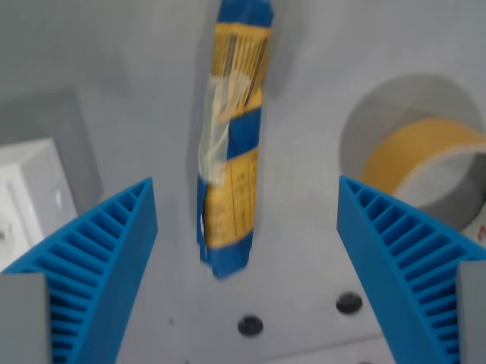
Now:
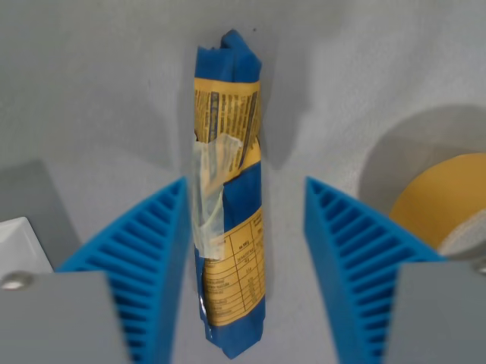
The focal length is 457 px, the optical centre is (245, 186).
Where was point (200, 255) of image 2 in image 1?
[204, 179]
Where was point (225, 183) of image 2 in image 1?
[231, 118]
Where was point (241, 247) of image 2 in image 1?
[238, 179]
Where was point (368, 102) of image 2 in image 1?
[356, 65]
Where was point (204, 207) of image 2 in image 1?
[213, 135]
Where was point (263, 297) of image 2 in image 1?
[252, 229]
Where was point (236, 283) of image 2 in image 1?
[231, 211]
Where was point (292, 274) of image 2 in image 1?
[277, 215]
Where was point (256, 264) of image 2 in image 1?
[249, 198]
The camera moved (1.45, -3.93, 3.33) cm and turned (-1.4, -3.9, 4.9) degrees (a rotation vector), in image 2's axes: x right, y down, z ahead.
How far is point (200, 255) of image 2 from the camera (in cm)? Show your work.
In image 1: (204, 179)
Lens distortion: small
Without the rotation = (204, 179) rotated by (1.4, 3.9, -4.9) degrees = (234, 170)
Disparity in y = 170 - 255 = -85 px
Pixels from centre = 170 - 186 = -16 px
Depth = (focal length × move down - pixels from centre × move ahead) / disparity = (457 × (-3.93) - (-16) × 3.33) / (-85) = (-1796.01 - (-53.28)) / (-85) = -1742.73 / (-85) = 20.5 cm
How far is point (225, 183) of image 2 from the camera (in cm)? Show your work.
In image 1: (231, 118)
Lens distortion: small
Without the rotation = (231, 118) rotated by (1.4, 3.9, -4.9) degrees = (256, 107)
Disparity in y = 107 - 183 = -76 px
Pixels from centre = 107 - 186 = -79 px
Depth = (focal length × move down - pixels from centre × move ahead) / disparity = (457 × (-3.93) - (-79) × 3.33) / (-76) = (-1796.01 - (-263.07)) / (-76) = -1532.94 / (-76) = 20.2 cm
